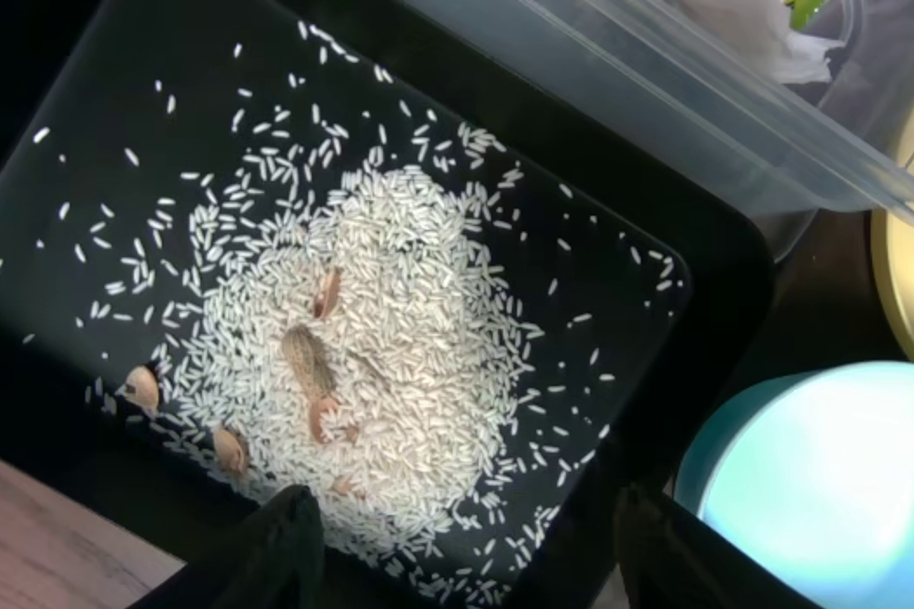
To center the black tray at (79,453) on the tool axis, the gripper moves 13.1 centimeters to the left and 5.5 centimeters down.
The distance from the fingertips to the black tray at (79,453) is 16.3 centimeters.
